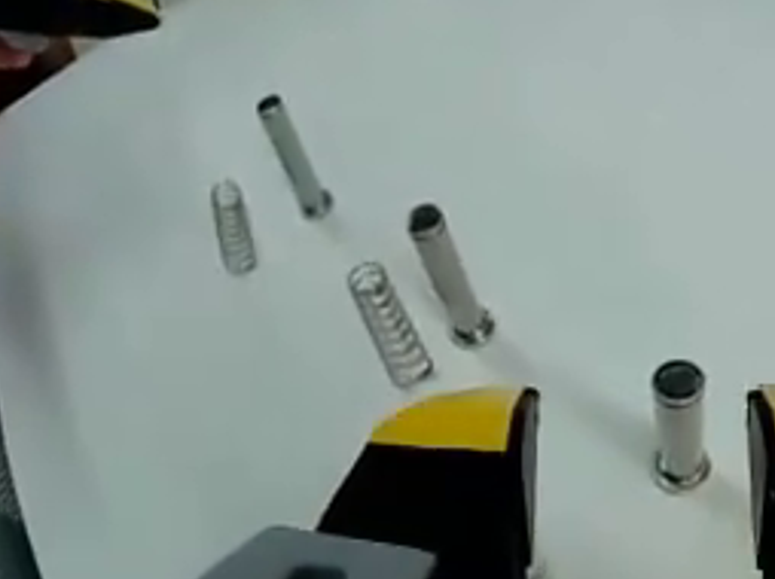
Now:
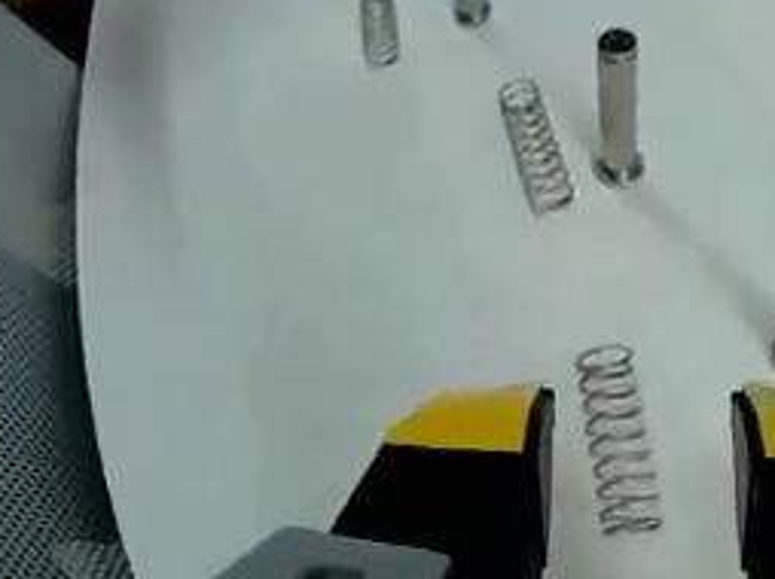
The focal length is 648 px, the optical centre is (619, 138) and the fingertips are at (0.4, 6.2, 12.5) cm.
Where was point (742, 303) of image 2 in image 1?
[613, 431]
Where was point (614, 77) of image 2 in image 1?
[433, 251]
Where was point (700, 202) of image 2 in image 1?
[550, 345]
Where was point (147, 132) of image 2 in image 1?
[48, 370]
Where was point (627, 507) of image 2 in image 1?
out of view
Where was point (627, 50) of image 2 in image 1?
[435, 223]
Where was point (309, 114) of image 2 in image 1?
[184, 332]
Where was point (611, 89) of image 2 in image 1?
[435, 262]
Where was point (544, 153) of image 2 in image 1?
[399, 331]
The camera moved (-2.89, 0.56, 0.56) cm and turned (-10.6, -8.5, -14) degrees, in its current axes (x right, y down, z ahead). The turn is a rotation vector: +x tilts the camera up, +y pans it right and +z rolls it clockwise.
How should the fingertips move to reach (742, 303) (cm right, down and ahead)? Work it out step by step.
Match in image 1: (613, 431)
Lens distortion: too large to triangulate
Depth by eye: about 18.7 cm
Right of the camera: about 3.7 cm
Down from the camera: about 4.9 cm
From the fingertips = (right, down, depth) - fingertips = (3.7, 4.9, 18.7) - (0.4, 6.2, 12.5) = (3.3, -1.3, 6.2) cm
Between the fingers? no
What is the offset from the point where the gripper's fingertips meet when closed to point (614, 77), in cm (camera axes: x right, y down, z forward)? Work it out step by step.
Match in image 1: (433, 251)
Lens distortion: too large to triangulate
Depth by eye: about 18.8 cm
Right of the camera = (x - centre x) * depth / focal length = (614 - 619) * 18.8 / 648 = -0.1 cm
Down from the camera = (y - centre y) * depth / focal length = (77 - 138) * 18.8 / 648 = -1.8 cm
From the fingertips = (right, down, depth) - fingertips = (-0.1, -1.8, 18.8) - (0.4, 6.2, 12.5) = (-0.5, -8.0, 6.3) cm
Between the fingers? no
